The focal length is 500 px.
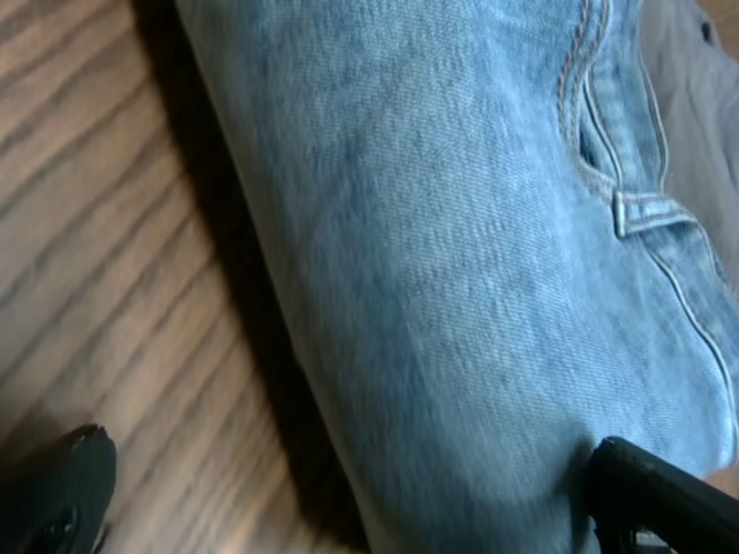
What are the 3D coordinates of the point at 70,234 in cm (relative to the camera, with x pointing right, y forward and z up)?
(-6.4, 10.4, 0.9)

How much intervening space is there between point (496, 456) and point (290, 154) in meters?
0.070

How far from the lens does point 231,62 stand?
0.100 metres

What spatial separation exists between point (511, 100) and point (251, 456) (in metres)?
0.101

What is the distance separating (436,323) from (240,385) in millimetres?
57

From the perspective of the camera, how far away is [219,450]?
0.117m

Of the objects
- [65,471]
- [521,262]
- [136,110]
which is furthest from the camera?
[136,110]

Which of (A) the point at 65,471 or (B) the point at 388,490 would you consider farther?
(B) the point at 388,490

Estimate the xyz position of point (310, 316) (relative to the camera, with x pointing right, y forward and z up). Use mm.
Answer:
(-12, 104, -8)

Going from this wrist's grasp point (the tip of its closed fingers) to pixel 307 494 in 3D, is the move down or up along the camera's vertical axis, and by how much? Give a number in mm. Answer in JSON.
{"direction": "down", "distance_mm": 23}

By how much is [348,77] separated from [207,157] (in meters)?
0.054

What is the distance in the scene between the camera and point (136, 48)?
4.82 inches

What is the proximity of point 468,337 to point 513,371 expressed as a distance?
0.011 meters

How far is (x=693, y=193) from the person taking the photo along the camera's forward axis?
338mm

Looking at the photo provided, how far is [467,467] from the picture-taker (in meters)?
0.096

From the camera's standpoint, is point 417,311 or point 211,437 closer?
point 417,311

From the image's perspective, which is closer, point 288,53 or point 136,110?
point 288,53

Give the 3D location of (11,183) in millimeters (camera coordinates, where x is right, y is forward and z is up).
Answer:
(-73, 99, 19)

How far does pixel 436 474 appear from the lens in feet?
0.320

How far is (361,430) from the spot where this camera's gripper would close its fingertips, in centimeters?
0.9

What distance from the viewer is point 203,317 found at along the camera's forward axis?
121 mm

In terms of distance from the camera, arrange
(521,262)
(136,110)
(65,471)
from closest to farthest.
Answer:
(65,471) → (521,262) → (136,110)

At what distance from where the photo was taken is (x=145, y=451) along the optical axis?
0.349 feet

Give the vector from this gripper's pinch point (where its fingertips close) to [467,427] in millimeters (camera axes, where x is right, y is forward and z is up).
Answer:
(22, 0, 6)

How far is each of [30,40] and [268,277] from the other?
0.249ft

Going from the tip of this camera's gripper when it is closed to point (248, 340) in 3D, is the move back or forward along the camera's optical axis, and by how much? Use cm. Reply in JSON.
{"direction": "forward", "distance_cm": 3.3}

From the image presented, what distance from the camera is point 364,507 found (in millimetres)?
112
